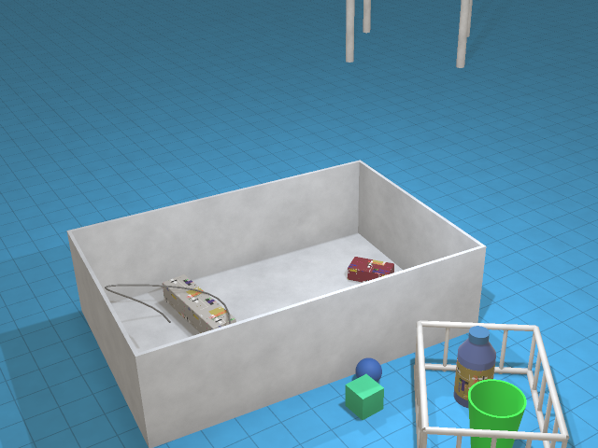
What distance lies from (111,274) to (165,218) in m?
0.14

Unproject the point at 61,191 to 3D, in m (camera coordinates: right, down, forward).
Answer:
(-0.573, -0.078, 1.908)

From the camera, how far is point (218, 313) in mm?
1381

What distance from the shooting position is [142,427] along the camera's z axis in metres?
1.16

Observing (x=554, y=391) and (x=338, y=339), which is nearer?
(x=554, y=391)

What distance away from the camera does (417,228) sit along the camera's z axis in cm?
147.9

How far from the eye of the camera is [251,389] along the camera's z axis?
47.33 inches

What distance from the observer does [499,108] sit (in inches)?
91.91

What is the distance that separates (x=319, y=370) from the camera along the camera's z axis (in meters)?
1.25

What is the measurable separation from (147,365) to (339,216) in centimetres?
67.0

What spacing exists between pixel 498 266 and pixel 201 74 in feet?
4.73

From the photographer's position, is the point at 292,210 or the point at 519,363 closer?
the point at 519,363

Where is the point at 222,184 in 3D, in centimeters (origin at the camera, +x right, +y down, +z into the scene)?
(-18.5, -9.7, 192.6)

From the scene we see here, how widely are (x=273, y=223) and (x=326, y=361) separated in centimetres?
40.7

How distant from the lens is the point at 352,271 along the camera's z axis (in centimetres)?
152.3

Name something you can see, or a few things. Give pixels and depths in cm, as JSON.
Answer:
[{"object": "box", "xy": [368, 269], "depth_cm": 151.8}, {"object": "cup", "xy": [496, 404], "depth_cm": 114.2}, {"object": "bottle", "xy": [474, 363], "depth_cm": 117.6}, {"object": "cube", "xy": [363, 397], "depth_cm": 118.4}]

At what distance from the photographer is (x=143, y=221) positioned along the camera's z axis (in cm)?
144.3

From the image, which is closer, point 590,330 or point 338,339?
point 338,339
